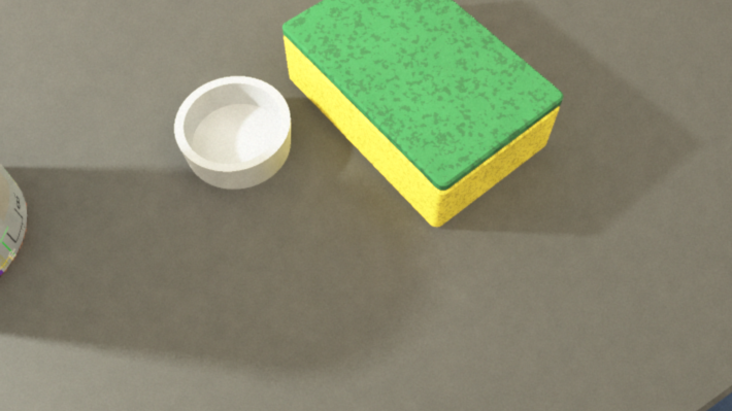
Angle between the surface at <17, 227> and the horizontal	90°
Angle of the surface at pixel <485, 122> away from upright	90°
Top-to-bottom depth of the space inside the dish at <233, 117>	0.015 m
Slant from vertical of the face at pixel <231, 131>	90°
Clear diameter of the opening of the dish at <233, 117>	0.044 m
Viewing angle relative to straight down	28°
